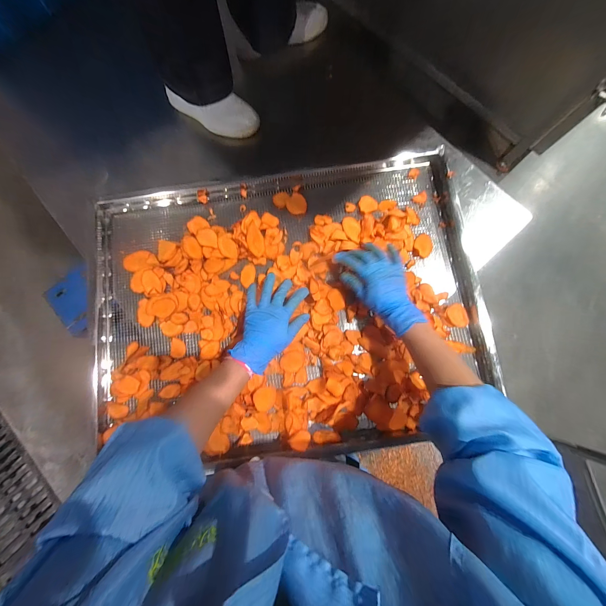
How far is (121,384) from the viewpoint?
534 mm

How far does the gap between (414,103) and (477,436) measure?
278.6 centimetres

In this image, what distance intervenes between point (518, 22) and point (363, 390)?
7.665ft

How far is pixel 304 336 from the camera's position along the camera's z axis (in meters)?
0.54

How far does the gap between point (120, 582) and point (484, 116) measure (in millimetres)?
2805

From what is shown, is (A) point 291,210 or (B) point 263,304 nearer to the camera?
(B) point 263,304

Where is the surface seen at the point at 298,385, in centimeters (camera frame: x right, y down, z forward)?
(-1.0, 17.0, 52.9)

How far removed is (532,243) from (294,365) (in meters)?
2.50

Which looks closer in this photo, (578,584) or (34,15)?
(578,584)

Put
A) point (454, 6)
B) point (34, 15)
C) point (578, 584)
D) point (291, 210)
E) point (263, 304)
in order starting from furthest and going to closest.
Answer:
1. point (454, 6)
2. point (34, 15)
3. point (291, 210)
4. point (263, 304)
5. point (578, 584)

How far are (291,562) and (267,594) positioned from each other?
0.04 meters

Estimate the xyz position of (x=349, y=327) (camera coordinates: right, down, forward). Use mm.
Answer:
(99, 52, 549)

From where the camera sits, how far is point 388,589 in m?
0.20

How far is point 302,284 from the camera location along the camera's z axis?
1.845 feet

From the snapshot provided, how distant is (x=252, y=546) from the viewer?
0.694 ft

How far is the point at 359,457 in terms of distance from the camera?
1162mm

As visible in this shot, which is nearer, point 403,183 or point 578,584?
point 578,584

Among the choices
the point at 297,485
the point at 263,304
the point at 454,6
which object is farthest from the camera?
the point at 454,6

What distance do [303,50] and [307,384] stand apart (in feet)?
2.94

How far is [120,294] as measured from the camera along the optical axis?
0.59 meters

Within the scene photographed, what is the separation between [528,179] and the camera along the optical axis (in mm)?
2000

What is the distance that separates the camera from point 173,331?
0.56m

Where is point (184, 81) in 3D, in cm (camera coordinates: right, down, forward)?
(-26.4, -49.3, 57.0)
